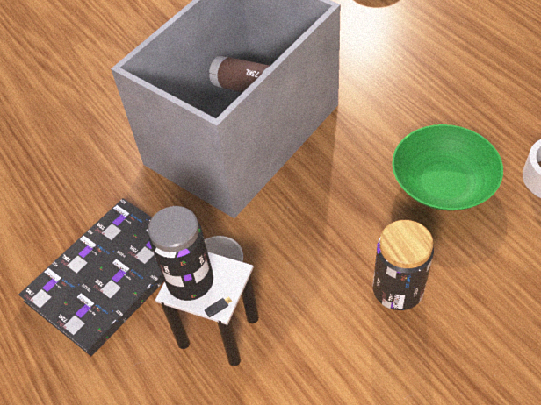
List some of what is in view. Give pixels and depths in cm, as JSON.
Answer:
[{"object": "plug", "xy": [217, 307], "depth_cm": 86.0}]

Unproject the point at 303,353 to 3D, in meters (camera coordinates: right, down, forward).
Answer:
(0.046, 0.213, 0.974)

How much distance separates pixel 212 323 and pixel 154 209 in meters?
0.23

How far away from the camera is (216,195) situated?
3.602ft

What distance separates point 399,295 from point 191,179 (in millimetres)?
381

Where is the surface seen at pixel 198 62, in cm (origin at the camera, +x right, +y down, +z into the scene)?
(-12.0, -23.5, 117.6)

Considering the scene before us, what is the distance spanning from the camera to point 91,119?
126.8cm

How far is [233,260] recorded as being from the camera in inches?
35.63

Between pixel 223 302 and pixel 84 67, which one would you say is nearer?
pixel 223 302

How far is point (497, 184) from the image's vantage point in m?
1.07

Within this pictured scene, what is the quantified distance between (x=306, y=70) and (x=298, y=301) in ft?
1.17

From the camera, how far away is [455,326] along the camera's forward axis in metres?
0.98

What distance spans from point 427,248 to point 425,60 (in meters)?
0.52

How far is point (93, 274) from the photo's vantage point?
3.438 ft

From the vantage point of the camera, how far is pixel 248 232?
3.611 ft

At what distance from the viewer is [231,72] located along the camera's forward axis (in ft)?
3.80
